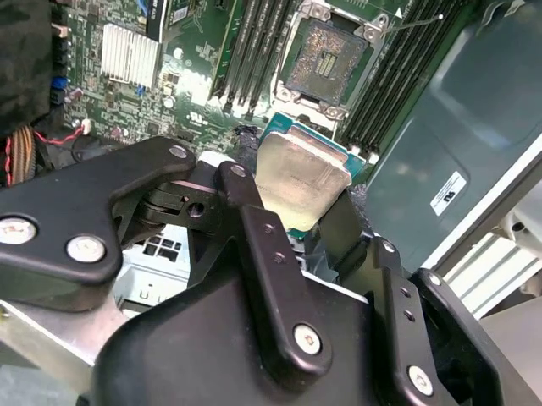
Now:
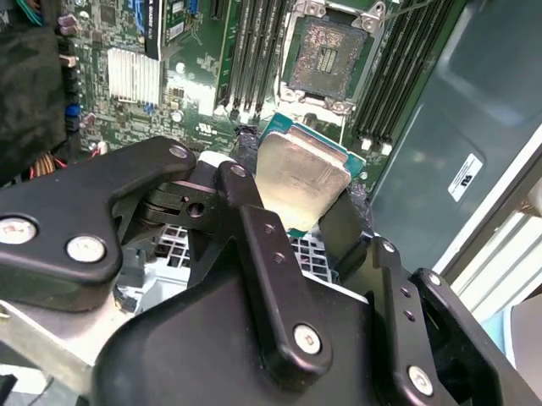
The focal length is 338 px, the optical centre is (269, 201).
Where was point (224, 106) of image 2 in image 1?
[219, 98]
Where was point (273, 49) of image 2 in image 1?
[274, 47]
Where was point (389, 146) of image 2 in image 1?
[377, 156]
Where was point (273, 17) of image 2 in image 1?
[277, 14]
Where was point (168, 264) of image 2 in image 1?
[144, 252]
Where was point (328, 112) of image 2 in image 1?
[321, 115]
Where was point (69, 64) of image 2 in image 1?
[61, 34]
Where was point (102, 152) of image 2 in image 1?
[85, 131]
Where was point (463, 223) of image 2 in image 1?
[443, 237]
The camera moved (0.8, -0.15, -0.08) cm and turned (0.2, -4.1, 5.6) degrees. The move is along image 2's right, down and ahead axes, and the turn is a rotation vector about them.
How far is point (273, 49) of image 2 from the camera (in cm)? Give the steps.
Match in image 1: (274, 47)
Lens distortion: small
Without the rotation = (274, 47) rotated by (-0.2, 4.1, -5.6) degrees = (283, 47)
Disparity in x = 283 - 273 = 10 px
Pixels from centre = 283 - 269 = 14 px
Depth = (focal length * move right - pixels from centre * move ahead) / disparity = (338 * 0.8 - 14 * (-0.08)) / 10 = (270.4 - (-1.12)) / 10 = 271.52 / 10 = 27.2 cm
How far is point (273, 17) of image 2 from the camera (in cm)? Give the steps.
Match in image 1: (277, 14)
Lens distortion: small
Without the rotation = (277, 14) rotated by (-0.2, 4.1, -5.6) degrees = (283, 14)
Disparity in x = 283 - 273 = 10 px
Pixels from centre = 283 - 269 = 14 px
Depth = (focal length * move right - pixels from centre * move ahead) / disparity = (338 * 0.8 - 14 * (-0.08)) / 10 = (270.4 - (-1.12)) / 10 = 271.52 / 10 = 27.2 cm
